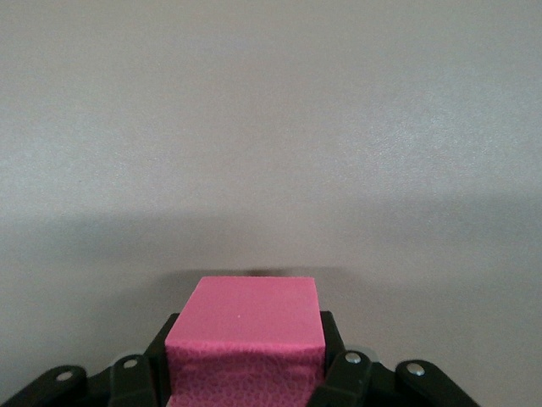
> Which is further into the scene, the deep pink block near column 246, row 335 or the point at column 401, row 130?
The point at column 401, row 130 is the farther one.
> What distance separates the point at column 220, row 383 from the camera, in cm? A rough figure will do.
It's 12 cm away.
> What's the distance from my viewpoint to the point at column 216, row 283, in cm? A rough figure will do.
The camera is 16 cm from the point at column 216, row 283.
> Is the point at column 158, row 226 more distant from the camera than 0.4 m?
no
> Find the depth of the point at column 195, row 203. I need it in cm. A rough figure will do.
It's 22 cm away.
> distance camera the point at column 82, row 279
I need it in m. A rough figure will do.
0.23 m or so.
